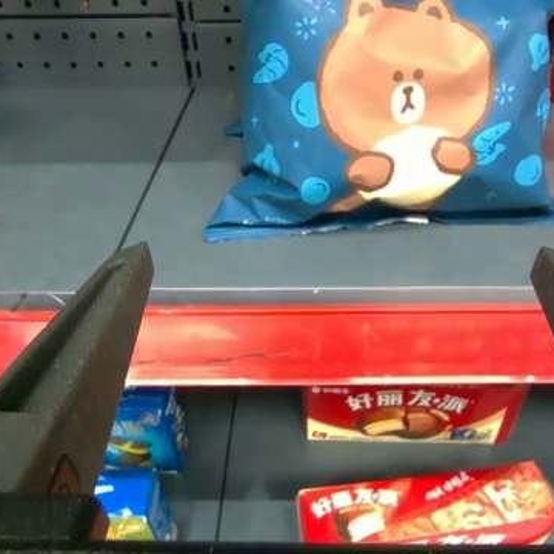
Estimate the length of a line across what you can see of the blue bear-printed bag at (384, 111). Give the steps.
Actual span ≈ 15.6 cm
Opposite edges: (242, 120), (550, 102)
Span in the image = √((550 - 242)² + (120 - 102)²) = 309 px
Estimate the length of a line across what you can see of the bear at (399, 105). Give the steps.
Actual span ≈ 8.0 cm
Opposite edges: (320, 105), (490, 105)
Span in the image = 490 - 320 = 170 px
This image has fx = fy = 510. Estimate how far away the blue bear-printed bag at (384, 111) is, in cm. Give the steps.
Distance from the camera = focal length · actual span / span in the image = 510 · 15.6 / 309 = 25.7 cm
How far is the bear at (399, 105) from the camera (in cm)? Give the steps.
Distance from the camera = focal length · actual span / span in the image = 510 · 8.0 / 170 = 24.0 cm
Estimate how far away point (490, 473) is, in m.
0.472
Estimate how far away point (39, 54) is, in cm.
45.3
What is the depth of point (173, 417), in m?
0.517
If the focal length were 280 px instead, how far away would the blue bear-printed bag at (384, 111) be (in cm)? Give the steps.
Distance from the camera = focal length · actual span / span in the image = 280 · 15.6 / 309 = 14.1 cm
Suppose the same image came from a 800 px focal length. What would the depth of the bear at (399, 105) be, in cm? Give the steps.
Distance from the camera = focal length · actual span / span in the image = 800 · 8.0 / 170 = 37.6 cm
